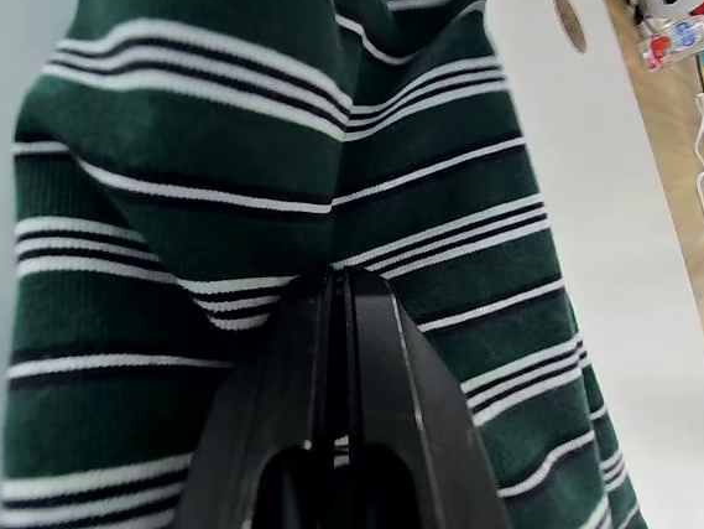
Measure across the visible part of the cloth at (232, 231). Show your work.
True span ≈ 12.9 cm
Endpoints: (16, 231), (548, 231)
Span in pixels = 548 - 16 = 532 px
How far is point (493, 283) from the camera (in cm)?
10.8
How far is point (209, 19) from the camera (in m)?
0.07
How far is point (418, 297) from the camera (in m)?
0.10
